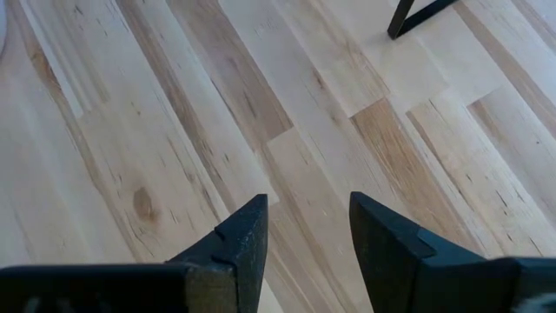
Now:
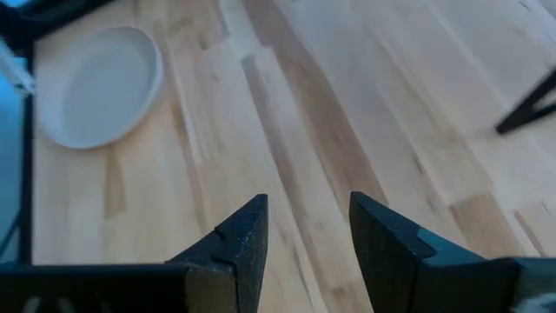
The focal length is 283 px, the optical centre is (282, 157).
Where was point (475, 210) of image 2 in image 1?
[374, 117]
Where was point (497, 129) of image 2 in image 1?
[389, 33]
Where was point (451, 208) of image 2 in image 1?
[352, 118]
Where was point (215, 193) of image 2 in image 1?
[106, 145]
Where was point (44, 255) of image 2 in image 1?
out of view
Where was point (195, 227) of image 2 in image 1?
[90, 187]
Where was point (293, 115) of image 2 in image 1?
[181, 43]
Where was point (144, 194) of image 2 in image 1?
[17, 162]
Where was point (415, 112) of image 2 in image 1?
[311, 24]
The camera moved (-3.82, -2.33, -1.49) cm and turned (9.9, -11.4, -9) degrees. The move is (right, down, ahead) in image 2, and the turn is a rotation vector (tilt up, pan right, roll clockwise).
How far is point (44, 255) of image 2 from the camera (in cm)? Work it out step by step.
In image 1: out of view, so can't triangulate
Estimated depth ≈ 33.4 cm
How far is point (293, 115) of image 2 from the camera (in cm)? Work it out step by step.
In image 1: (181, 43)
Lens distortion: small
Without the rotation = (181, 43) rotated by (-9.9, 11.4, 9) degrees = (258, 91)
Parallax in x = 258 − 293 = -35 px
Pixels from centre = 258 − 282 = -24 px
Depth = (focal length × move right − pixels from centre × move ahead) ÷ parallax = (283 × (-3.82) − (-24) × (-1.49)) ÷ (-35) = (-1081.06 − 35.76) ÷ (-35) = -1116.82 ÷ (-35) = 31.9 cm
